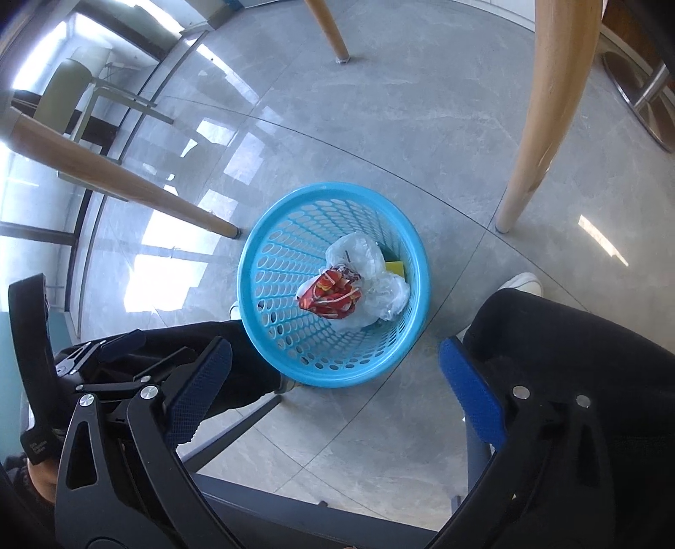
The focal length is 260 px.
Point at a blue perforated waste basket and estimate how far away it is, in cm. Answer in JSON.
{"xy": [270, 270], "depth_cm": 42.4}
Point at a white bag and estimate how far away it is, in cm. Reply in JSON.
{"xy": [355, 254], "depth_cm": 48.4}
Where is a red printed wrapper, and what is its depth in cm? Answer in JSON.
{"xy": [331, 296], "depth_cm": 41.7}
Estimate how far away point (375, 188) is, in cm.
57.3
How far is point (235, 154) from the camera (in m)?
0.728
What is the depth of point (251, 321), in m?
0.368
